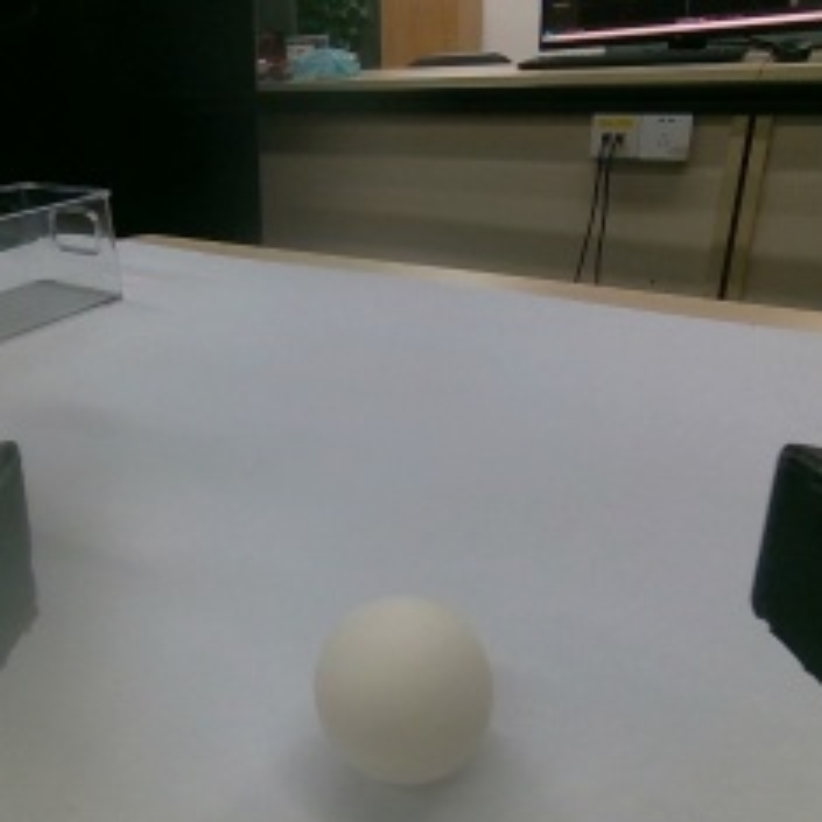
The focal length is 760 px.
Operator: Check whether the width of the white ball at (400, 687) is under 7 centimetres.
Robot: Yes
